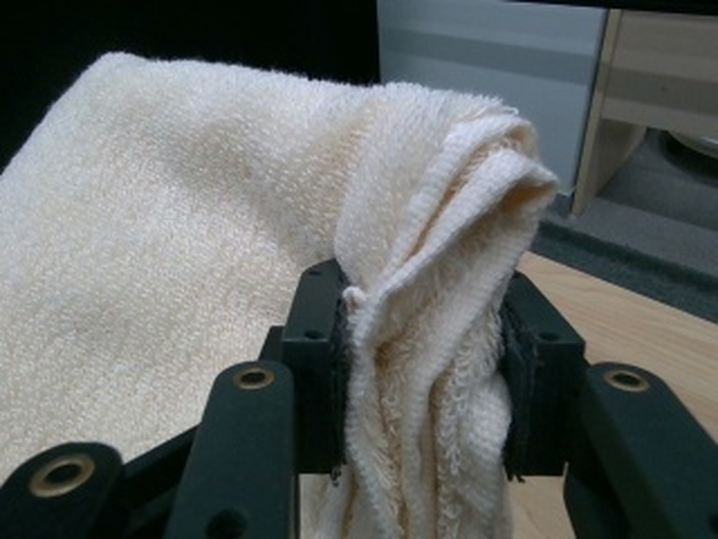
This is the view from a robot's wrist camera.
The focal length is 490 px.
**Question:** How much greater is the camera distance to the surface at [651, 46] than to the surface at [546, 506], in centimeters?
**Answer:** about 81.9cm

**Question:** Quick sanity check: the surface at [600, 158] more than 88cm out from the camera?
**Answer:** yep

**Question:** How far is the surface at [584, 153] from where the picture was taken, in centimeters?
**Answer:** about 136.8cm

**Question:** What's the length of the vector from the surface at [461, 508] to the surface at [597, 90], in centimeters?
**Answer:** about 141.2cm

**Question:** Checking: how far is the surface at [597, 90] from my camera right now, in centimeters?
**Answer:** about 125.0cm

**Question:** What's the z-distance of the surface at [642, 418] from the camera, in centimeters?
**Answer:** about 6.0cm

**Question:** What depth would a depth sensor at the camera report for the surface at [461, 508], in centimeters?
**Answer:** about 7.7cm

